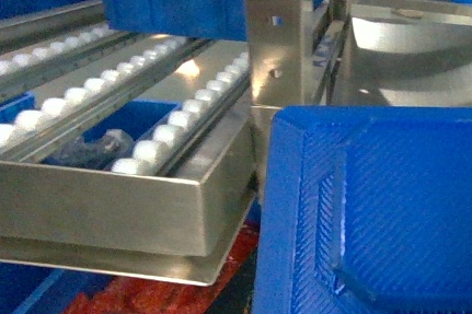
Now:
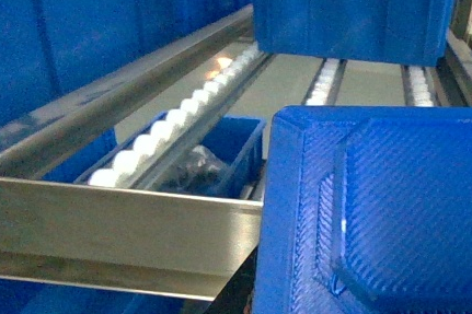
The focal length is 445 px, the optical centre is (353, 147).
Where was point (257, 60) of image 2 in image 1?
[109, 38]
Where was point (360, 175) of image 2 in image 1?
moved
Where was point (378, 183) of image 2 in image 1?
moved
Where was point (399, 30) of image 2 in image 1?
[237, 6]
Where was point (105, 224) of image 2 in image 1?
out of view
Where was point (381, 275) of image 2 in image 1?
moved
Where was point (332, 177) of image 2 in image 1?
moved
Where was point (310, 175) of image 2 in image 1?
moved
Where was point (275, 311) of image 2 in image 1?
on the gripper
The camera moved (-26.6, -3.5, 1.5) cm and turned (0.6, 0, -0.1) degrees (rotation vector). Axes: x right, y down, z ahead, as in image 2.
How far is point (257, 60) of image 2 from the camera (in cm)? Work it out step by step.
In image 1: (109, 38)
Lens distortion: small
Without the rotation = (109, 38) rotated by (-0.6, 0, 0.1) degrees = (110, 43)
Parallax in x = 110 − 257 = -147 px
Pixels from centre = 110 − 353 = -243 px
Depth = (focal length × move right − pixels from centre × move ahead) / parallax = (445 × (-26.6) − (-243) × 1.5) / (-147) = (-11837 − (-364.5)) / (-147) = -11472.5 / (-147) = 78.0 cm
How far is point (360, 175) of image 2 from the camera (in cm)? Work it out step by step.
In image 1: it moved, so can't triangulate
Estimated depth ≈ 6.3 cm
